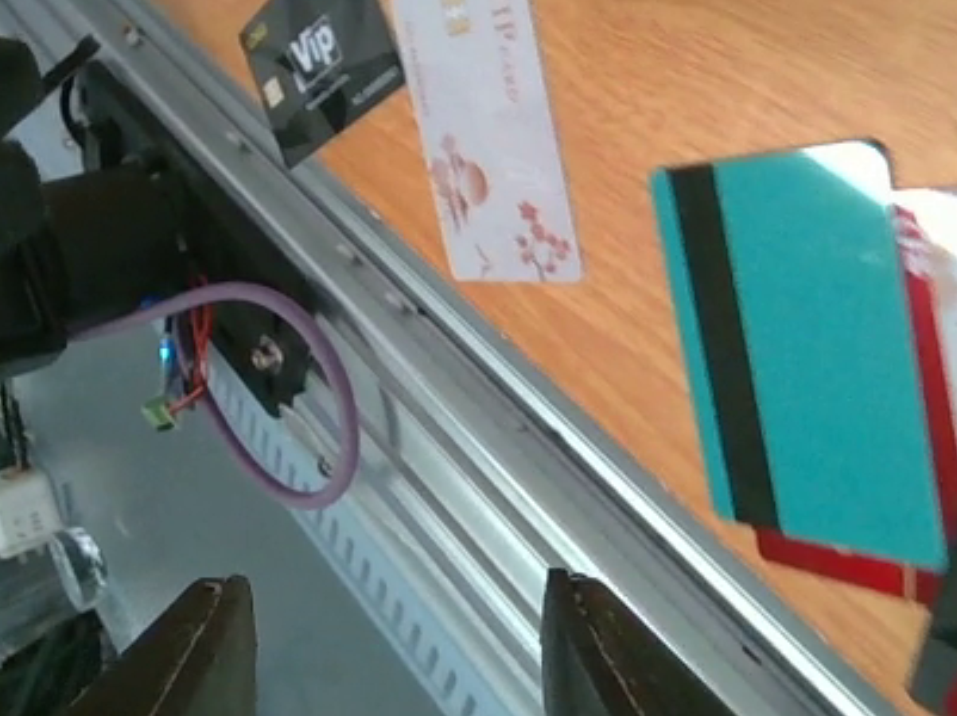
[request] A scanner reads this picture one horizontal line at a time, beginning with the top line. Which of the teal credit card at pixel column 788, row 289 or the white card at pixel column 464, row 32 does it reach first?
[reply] the white card
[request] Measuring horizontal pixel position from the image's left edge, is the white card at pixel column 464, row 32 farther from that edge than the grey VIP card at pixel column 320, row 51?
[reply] yes
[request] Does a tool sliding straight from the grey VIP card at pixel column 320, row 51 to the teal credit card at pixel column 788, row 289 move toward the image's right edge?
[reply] yes
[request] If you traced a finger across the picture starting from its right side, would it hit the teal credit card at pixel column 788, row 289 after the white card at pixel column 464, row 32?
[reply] no
